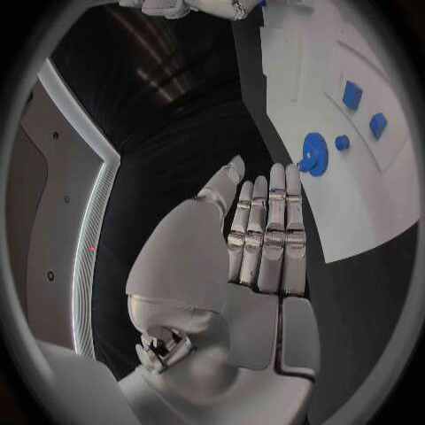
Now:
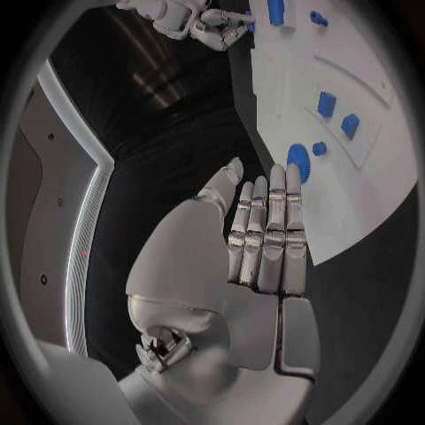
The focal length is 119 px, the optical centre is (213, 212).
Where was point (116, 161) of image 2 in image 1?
[122, 157]
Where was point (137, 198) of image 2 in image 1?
[144, 194]
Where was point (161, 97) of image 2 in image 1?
[166, 92]
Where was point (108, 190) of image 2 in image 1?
[114, 186]
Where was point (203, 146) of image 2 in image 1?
[209, 139]
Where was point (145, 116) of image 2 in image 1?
[150, 111]
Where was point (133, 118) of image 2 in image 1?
[138, 113]
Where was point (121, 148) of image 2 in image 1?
[127, 143]
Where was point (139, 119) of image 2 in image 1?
[144, 114]
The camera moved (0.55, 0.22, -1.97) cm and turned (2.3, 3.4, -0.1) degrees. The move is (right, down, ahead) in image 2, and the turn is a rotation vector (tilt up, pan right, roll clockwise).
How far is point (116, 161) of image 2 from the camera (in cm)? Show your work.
In image 1: (122, 157)
Lens distortion: too large to triangulate
Estimated depth ≈ 144.6 cm
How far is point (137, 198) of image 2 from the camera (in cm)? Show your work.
In image 1: (144, 194)
Lens distortion: too large to triangulate
Estimated depth ≈ 103.9 cm
